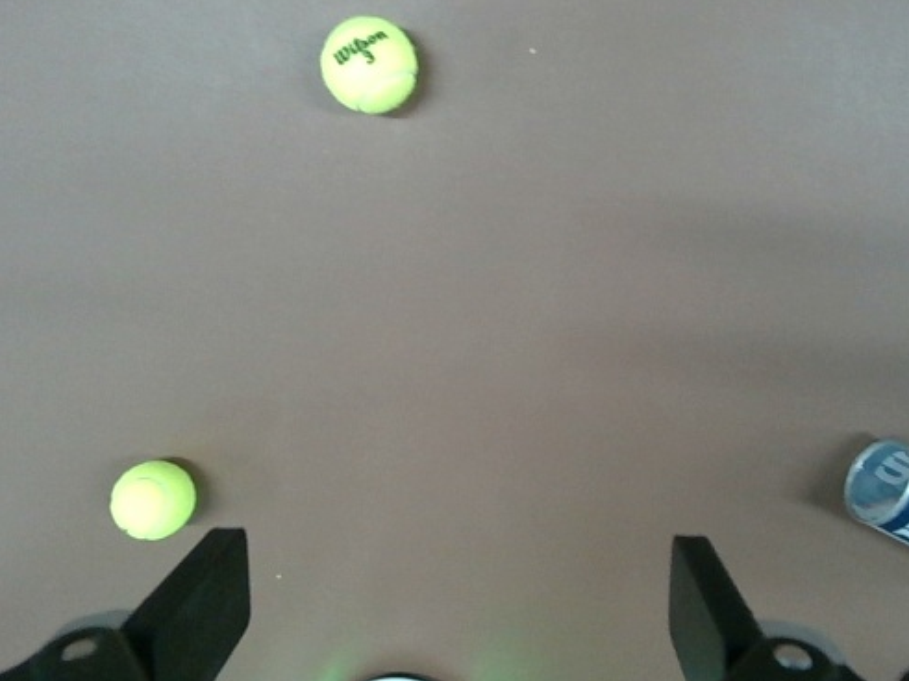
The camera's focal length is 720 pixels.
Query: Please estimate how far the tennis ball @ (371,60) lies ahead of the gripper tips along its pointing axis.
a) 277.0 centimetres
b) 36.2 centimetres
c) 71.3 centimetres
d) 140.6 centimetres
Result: b
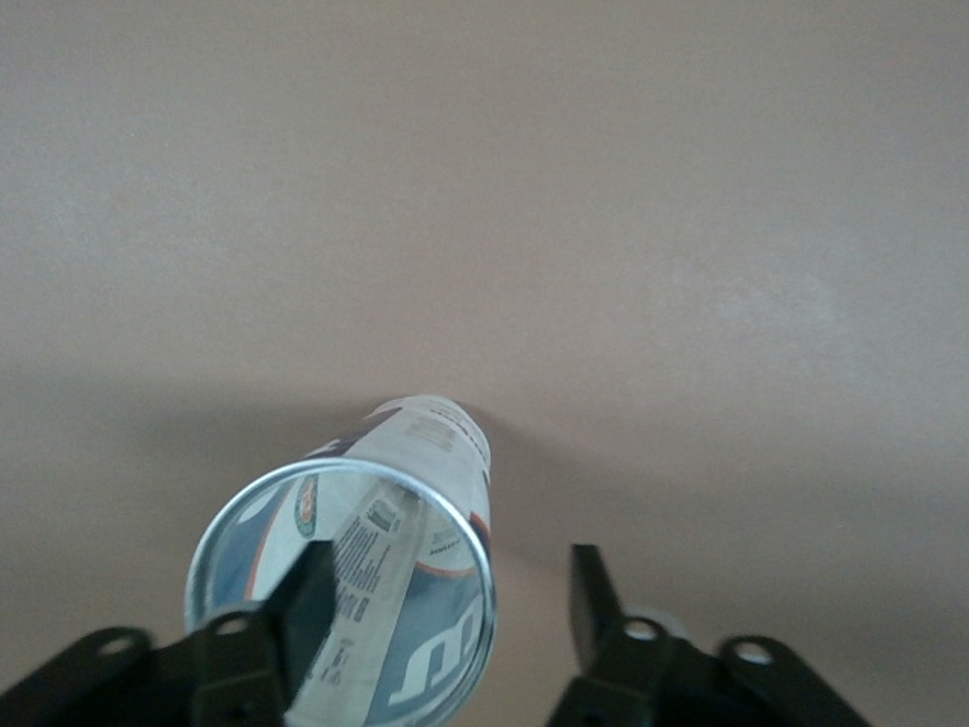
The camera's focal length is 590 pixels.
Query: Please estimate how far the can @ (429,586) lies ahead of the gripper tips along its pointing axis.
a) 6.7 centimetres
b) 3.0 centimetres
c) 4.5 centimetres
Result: c
